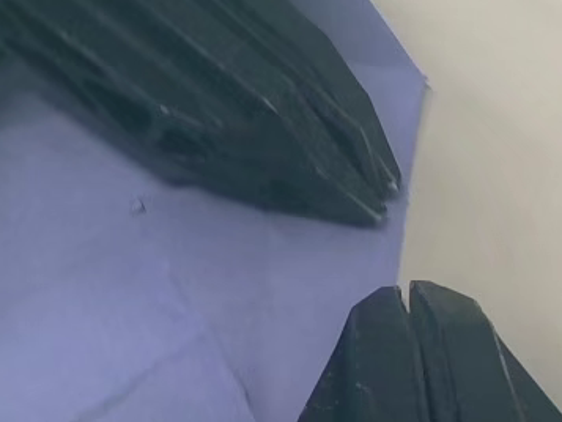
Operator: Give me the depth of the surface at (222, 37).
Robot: About 8.8 centimeters.
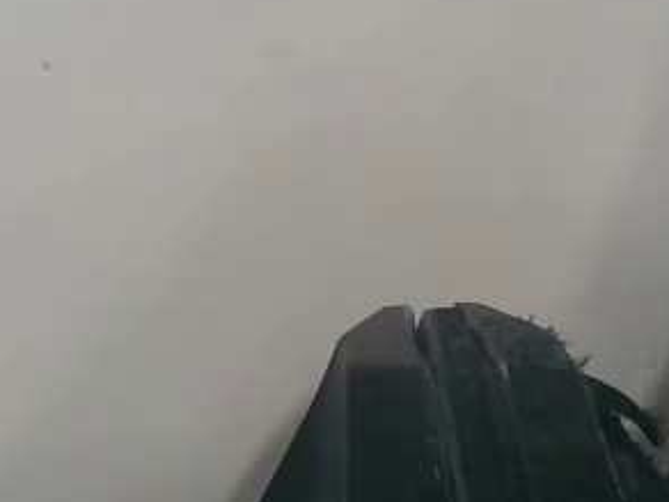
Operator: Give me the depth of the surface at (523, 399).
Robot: About 6.9 centimeters.
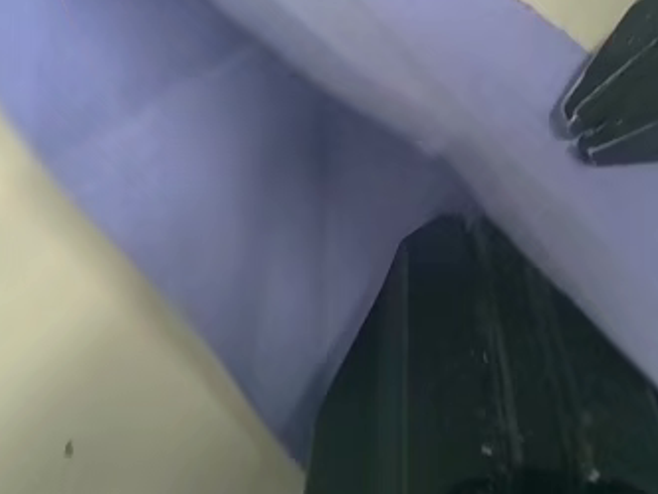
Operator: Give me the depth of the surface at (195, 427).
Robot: About 9.0 centimeters.
